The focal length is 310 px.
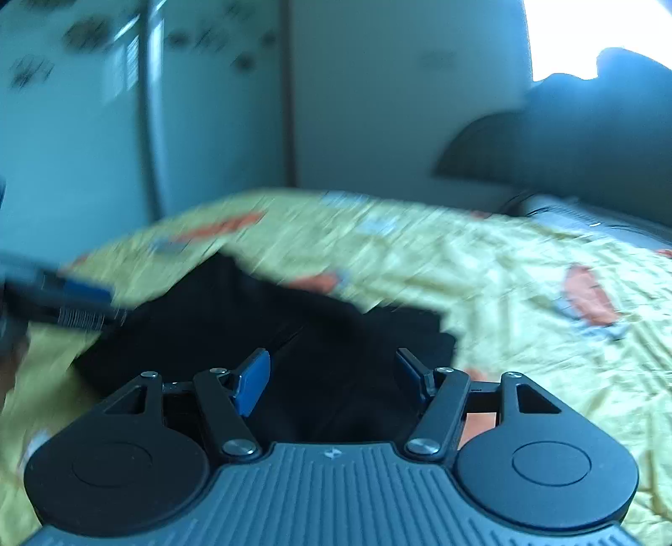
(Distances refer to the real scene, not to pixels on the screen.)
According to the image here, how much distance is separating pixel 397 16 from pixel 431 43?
8.11 inches

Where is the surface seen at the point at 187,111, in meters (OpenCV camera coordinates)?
(-0.529, -0.619, 0.932)

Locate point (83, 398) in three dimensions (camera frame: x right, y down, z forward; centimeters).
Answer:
(-20.8, 9.7, 18.6)

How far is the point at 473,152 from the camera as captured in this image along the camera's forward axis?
114.3cm

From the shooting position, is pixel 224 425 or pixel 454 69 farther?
pixel 454 69

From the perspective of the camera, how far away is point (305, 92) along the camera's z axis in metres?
1.360

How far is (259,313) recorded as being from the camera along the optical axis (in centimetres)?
26.8

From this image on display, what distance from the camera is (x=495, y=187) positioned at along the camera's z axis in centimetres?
116.6

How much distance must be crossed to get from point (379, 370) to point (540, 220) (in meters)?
0.846

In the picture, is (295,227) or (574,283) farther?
(295,227)

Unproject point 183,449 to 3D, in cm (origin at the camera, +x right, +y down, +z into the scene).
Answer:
(-3.0, 3.4, 5.2)

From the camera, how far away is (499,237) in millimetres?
490

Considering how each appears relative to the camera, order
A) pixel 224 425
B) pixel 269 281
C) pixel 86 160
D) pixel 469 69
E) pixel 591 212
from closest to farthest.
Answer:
pixel 224 425 < pixel 269 281 < pixel 86 160 < pixel 591 212 < pixel 469 69

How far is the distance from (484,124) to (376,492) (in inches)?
54.30

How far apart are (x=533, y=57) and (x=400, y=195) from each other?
0.936 meters

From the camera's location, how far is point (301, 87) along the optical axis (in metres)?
1.351

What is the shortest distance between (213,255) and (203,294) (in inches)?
2.80

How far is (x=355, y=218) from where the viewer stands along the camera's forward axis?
0.588 meters

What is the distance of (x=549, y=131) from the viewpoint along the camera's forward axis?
940mm

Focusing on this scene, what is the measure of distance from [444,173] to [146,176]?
3.851ft

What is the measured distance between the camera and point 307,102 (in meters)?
1.381

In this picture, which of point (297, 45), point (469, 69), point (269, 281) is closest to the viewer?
point (269, 281)

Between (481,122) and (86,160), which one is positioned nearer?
(86,160)
